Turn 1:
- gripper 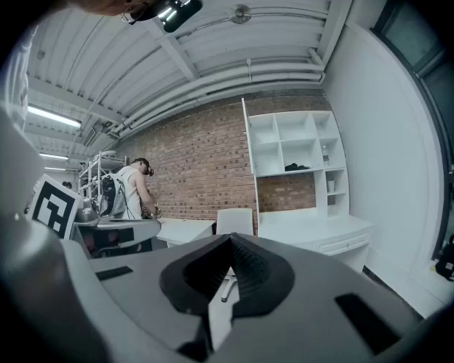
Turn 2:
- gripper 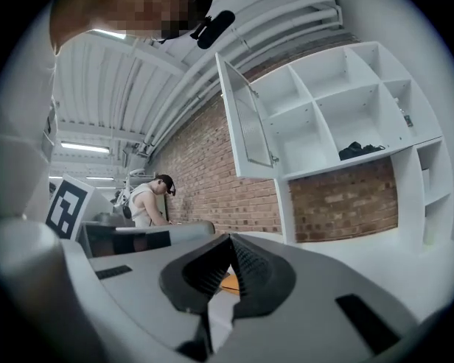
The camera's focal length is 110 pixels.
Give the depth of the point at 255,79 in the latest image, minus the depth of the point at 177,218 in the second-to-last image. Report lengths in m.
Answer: -0.73
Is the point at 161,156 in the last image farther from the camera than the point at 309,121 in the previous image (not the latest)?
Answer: Yes
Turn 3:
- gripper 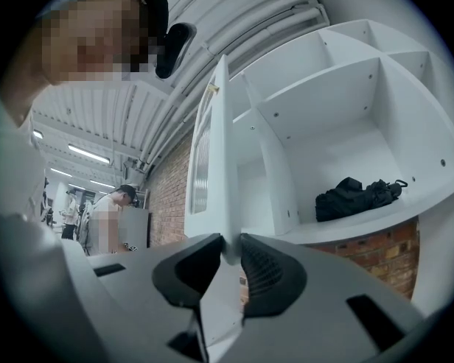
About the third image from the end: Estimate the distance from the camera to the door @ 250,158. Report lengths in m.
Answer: 0.78
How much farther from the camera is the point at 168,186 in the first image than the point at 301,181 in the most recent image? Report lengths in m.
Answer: 1.35
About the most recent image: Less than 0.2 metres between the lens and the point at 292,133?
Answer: No
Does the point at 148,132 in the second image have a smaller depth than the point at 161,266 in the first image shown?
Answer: No
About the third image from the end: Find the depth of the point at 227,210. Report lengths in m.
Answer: 1.42
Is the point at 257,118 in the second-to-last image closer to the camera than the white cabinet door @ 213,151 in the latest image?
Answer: No
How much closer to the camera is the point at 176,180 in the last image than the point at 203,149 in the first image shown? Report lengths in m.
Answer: 0.24
